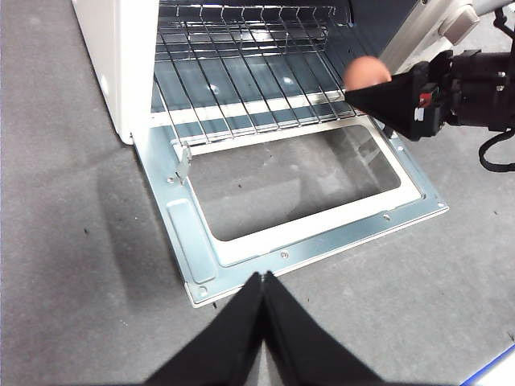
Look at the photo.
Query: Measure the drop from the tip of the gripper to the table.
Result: 7.8 inches
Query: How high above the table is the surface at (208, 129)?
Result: 1.3 inches
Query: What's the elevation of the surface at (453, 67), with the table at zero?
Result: 6.1 inches
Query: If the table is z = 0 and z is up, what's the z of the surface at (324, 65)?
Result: 0.9 inches
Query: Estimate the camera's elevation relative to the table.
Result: 12.3 inches
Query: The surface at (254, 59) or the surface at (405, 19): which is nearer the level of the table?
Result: the surface at (254, 59)
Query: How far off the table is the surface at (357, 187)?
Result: 0.0 inches
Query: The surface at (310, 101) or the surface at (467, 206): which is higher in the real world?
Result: the surface at (310, 101)
